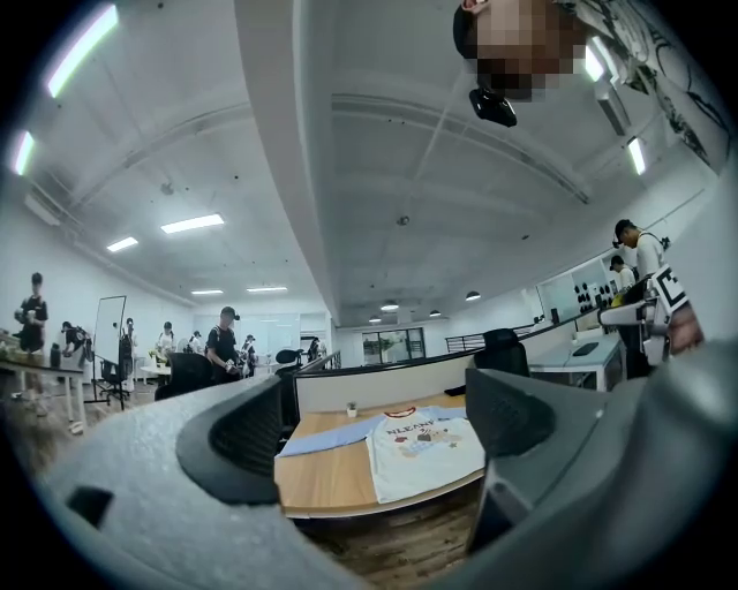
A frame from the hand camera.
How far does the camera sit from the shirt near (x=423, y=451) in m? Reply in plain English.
Measured from the camera, the shirt near (x=423, y=451) is 0.49 metres away.
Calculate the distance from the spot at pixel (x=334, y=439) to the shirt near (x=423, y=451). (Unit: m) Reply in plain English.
The vector from the spot at pixel (x=334, y=439) to the shirt near (x=423, y=451) has a length of 0.39 metres.
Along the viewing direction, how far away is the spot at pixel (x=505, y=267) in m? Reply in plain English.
By my estimate, the spot at pixel (x=505, y=267) is 5.22 metres from the camera.
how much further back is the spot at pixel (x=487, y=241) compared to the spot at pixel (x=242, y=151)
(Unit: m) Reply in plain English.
In this image, the spot at pixel (x=487, y=241) is behind the spot at pixel (x=242, y=151) by roughly 2.63 metres.
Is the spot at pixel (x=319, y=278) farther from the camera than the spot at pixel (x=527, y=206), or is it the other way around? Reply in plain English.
For the spot at pixel (x=319, y=278) versus the spot at pixel (x=527, y=206), the deeper object is the spot at pixel (x=527, y=206).
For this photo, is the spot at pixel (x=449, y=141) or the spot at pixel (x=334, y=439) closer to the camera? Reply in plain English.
Looking at the spot at pixel (x=449, y=141) and the spot at pixel (x=334, y=439), what sits nearer the lens is the spot at pixel (x=334, y=439).
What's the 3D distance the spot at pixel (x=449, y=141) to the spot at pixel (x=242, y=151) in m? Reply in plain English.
The distance separating the spot at pixel (x=449, y=141) and the spot at pixel (x=242, y=151) is roughly 2.83 metres.
